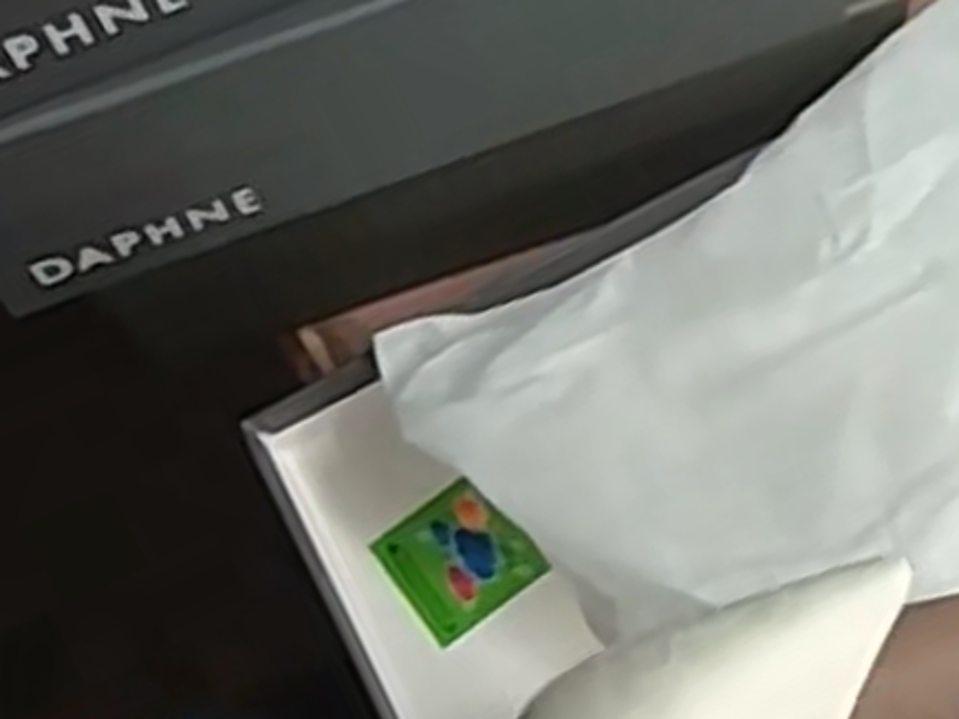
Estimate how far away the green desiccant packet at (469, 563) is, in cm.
59.6
